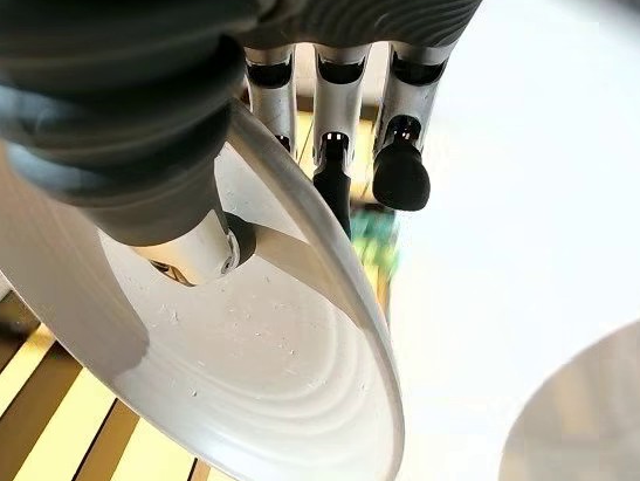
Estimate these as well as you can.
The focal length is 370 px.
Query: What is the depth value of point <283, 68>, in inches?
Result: It's roughly 5.1 in from the lens.
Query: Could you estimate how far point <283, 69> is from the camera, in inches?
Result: The camera is 5.2 in from point <283, 69>.
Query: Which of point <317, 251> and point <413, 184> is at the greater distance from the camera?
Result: Point <413, 184> is the more distant one.
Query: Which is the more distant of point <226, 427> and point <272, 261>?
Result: Point <226, 427> is the more distant one.
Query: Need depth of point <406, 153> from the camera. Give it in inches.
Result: Looks like 5.3 in.
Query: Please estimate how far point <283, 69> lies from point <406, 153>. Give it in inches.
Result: About 2.1 in, straight-line.
